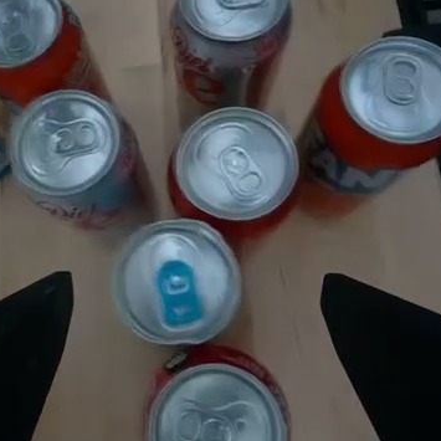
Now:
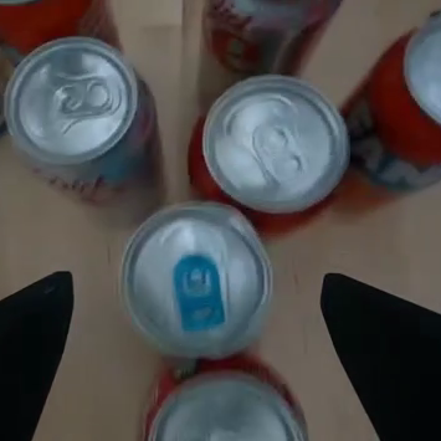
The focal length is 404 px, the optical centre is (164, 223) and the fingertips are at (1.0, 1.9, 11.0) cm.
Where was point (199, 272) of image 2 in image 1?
[178, 275]
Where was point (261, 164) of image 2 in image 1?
[227, 182]
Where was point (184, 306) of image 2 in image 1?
[167, 304]
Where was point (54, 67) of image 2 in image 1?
[48, 116]
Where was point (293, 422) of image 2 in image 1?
[272, 399]
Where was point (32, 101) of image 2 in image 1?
[32, 145]
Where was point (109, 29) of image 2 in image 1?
[95, 76]
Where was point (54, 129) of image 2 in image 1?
[52, 167]
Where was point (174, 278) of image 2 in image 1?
[158, 283]
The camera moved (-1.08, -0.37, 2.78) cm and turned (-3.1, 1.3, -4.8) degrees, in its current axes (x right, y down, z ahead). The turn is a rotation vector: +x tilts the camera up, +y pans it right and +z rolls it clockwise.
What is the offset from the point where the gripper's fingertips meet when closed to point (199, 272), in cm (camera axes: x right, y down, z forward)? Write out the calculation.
In image 1: (178, 275)
Lens distortion: small
Without the rotation = (178, 275) rotated by (3.1, -1.3, 4.8) degrees = (165, 254)
Parallax in x = 165 - 199 = -34 px
Pixels from centre = 165 - 164 = 1 px
Depth = (focal length · move right - pixels from centre · move ahead) / parallax = (404 · (-1.08) - 1 · 2.78) / (-34) = (-436.32 - 2.78) / (-34) = -439.1 / (-34) = 12.9 cm
Right of the camera = (x - centre x) · depth / focal length = (199 - 164) · 12.9 / 404 = 1.1 cm
Down from the camera = (y - centre y) · depth / focal length = (272 - 223) · 12.9 / 404 = 1.6 cm
Offset = (right, down, depth) - fingertips = (1.1, 1.6, 12.9) - (1.0, 1.9, 11.0) = (0.1, -0.3, 1.9) cm
Would the fingertips close on that exact spot? no
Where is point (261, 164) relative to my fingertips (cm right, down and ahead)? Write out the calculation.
In image 1: (227, 182)
Lens distortion: small
Without the rotation = (227, 182) rotated by (3.1, -1.3, 4.8) degrees = (222, 165)
Parallax in x = 222 - 261 = -39 px
Pixels from centre = 222 - 164 = 58 px
Depth = (focal length · move right - pixels from centre · move ahead) / parallax = (404 · (-1.08) - 58 · 2.78) / (-39) = (-436.32 - 161.24) / (-39) = -597.56 / (-39) = 15.3 cm
Right of the camera = (x - centre x) · depth / focal length = (261 - 164) · 15.3 / 404 = 3.7 cm
Down from the camera = (y - centre y) · depth / focal length = (164 - 223) · 15.3 / 404 = -2.2 cm
Offset = (right, down, depth) - fingertips = (3.7, -2.2, 15.3) - (1.0, 1.9, 11.0) = (2.7, -4.1, 4.3) cm
Would the fingertips close on that exact spot? no
